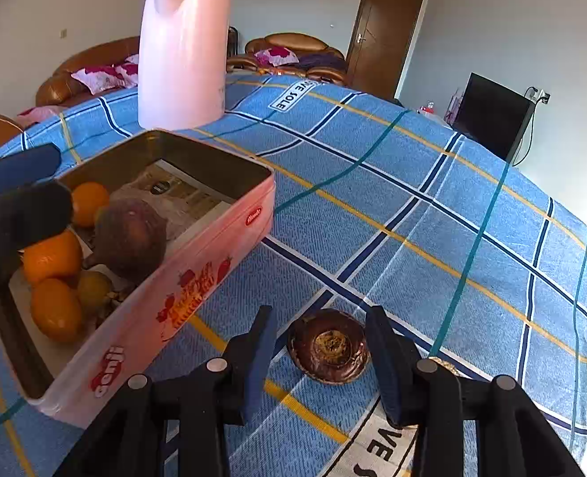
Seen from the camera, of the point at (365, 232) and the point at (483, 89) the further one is the point at (483, 89).
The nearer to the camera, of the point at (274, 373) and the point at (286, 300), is the point at (274, 373).
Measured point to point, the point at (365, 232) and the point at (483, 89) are 184.8 centimeters apart.
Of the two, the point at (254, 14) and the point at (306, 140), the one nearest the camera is the point at (306, 140).
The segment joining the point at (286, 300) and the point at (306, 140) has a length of 22.3 centimeters.
